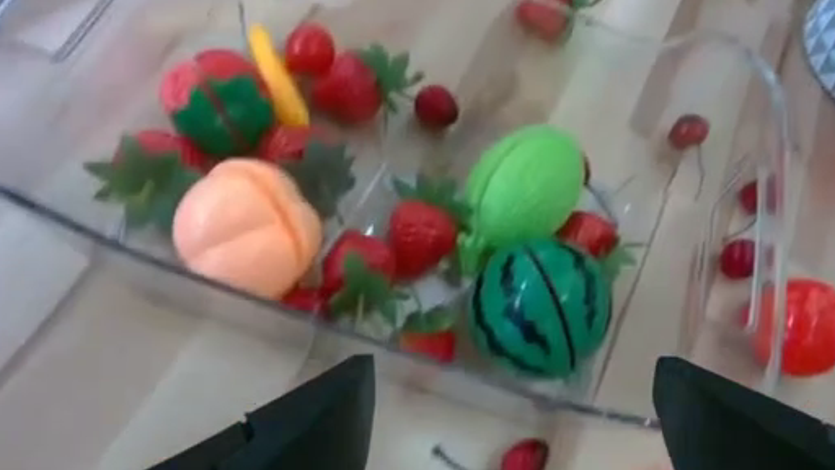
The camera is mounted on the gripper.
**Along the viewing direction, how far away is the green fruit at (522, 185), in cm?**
23.8 centimetres

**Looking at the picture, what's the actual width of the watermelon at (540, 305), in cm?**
5.5 centimetres

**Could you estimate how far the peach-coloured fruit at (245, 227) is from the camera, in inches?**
7.6 inches

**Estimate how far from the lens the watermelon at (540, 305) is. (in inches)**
8.0 inches

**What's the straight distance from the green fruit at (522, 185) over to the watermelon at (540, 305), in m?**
0.064 metres

